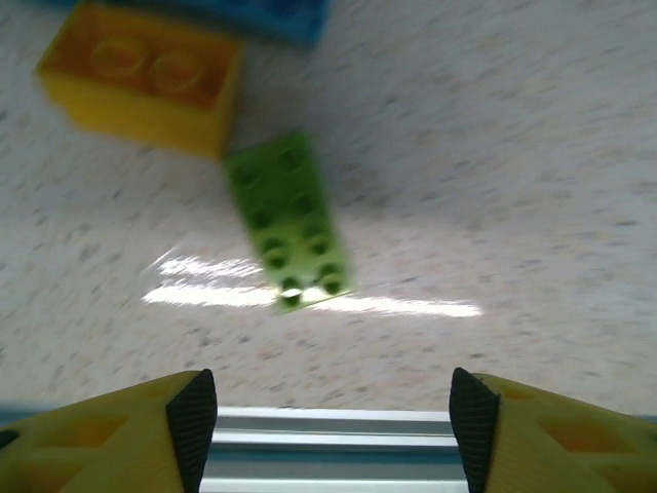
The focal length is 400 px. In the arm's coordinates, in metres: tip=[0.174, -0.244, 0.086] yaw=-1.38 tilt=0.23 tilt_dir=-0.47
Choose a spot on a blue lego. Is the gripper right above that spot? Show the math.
Blue lego: at (272, 15)
Spot straight below the gripper: (311, 290)
Gap right in the picture: about -0.011 m
Gap up in the picture: about 0.092 m
Picture right, in the arm's axes = (cos(yaw), sin(yaw)) = (cos(-1.38), sin(-1.38)) = (0.190, -0.982)
Picture up, in the arm's axes = (-sin(yaw), cos(yaw)) = (0.982, 0.190)
Move = gap right * picture right + gap up * picture up = -0.011 * (0.190, -0.982) + 0.092 * (0.982, 0.190) = (0.088, 0.028) m
Target = tip + move = (0.174, -0.244) + (0.088, 0.028) = (0.262, -0.216) m
Length of the move = sqrt(0.088^2 + 0.028^2) = 0.092 m
Lined up (within 0.02 m)? 0.092 >= 0.02, so no
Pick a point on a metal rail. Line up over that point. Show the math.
Metal rail: at (329, 432)
Spot straight below the gripper: (311, 290)
Gap right in the picture: about 0.008 m
Gap up in the picture: about -0.080 m
Picture right, in the arm's axes = (cos(yaw), sin(yaw)) = (cos(-1.38), sin(-1.38)) = (0.190, -0.982)
Picture up, in the arm's axes = (-sin(yaw), cos(yaw)) = (0.982, 0.190)
Move = gap right * picture right + gap up * picture up = 0.008 * (0.190, -0.982) + (-0.080) * (0.982, 0.190) = (-0.077, -0.023) m
Target = tip + move = (0.174, -0.244) + (-0.077, -0.023) = (0.097, -0.267) m
Length of the move = sqrt((-0.077)^2 + (-0.023)^2) = 0.080 m
Lined up before the move (within 0.02 m)? 0.080 >= 0.02, so no
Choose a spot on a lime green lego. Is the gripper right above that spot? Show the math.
Lime green lego: at (288, 220)
Spot straight below the gripper: (311, 290)
Gap right in the picture: about -0.008 m
Gap up in the picture: about 0.028 m
Picture right, in the arm's axes = (cos(yaw), sin(yaw)) = (cos(-1.38), sin(-1.38)) = (0.190, -0.982)
Picture up, in the arm's axes = (-sin(yaw), cos(yaw)) = (0.982, 0.190)
Move = gap right * picture right + gap up * picture up = -0.008 * (0.190, -0.982) + 0.028 * (0.982, 0.190) = (0.026, 0.013) m
Target = tip + move = (0.174, -0.244) + (0.026, 0.013) = (0.200, -0.231) m
Length of the move = sqrt(0.026^2 + 0.013^2) = 0.029 m
Lined up (within 0.02 m)? 0.029 >= 0.02, so no
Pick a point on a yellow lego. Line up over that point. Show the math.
Yellow lego: at (145, 86)
Spot straight below the gripper: (311, 290)
Gap right in the picture: about -0.046 m
Gap up in the picture: about 0.071 m
Picture right, in the arm's axes = (cos(yaw), sin(yaw)) = (cos(-1.38), sin(-1.38)) = (0.190, -0.982)
Picture up, in the arm's axes = (-sin(yaw), cos(yaw)) = (0.982, 0.190)
Move = gap right * picture right + gap up * picture up = -0.046 * (0.190, -0.982) + 0.071 * (0.982, 0.190) = (0.061, 0.059) m
Target = tip + move = (0.174, -0.244) + (0.061, 0.059) = (0.235, -0.185) m
Length of the move = sqrt(0.061^2 + 0.059^2) = 0.085 m
Lined up before the move (within 0.02 m)? 0.085 >= 0.02, so no
